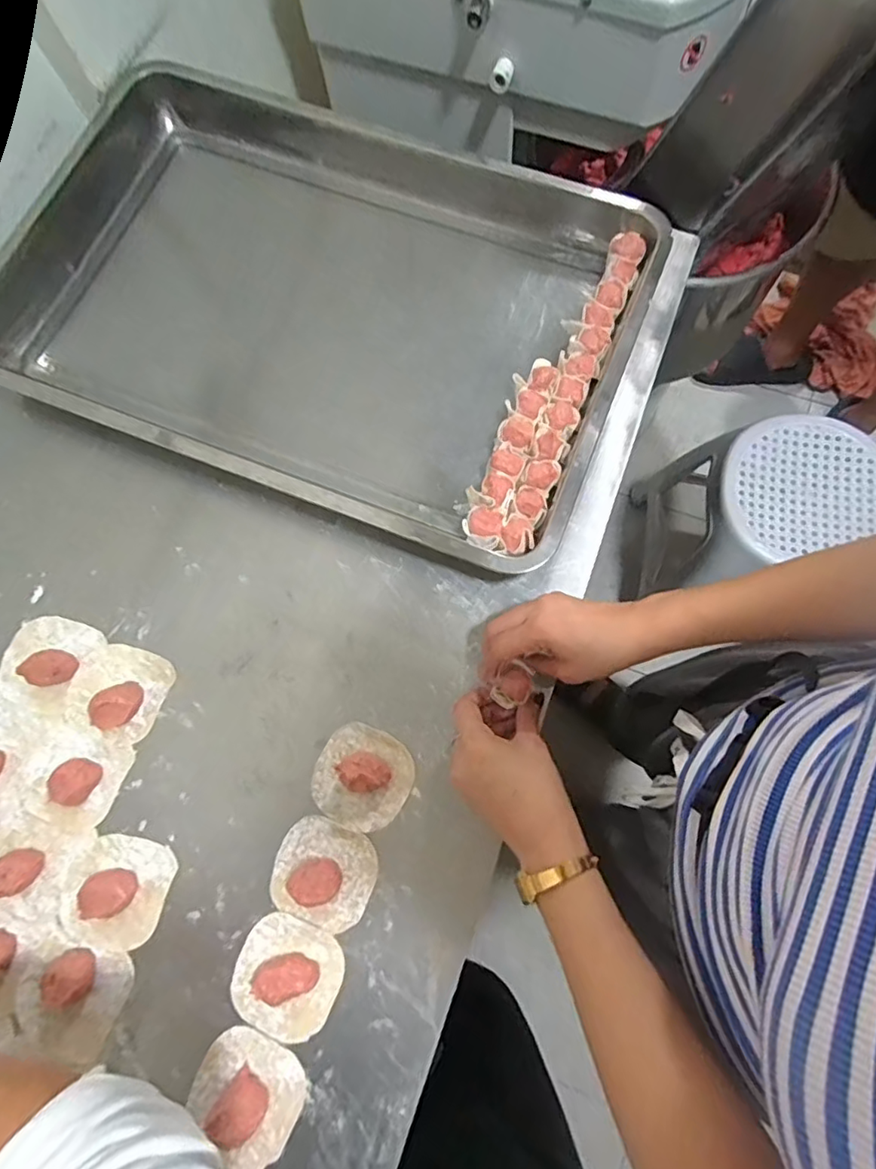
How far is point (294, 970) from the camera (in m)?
0.413
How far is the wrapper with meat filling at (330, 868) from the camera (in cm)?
43.8
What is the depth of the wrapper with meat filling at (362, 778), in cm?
45.5
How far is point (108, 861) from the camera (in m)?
0.427
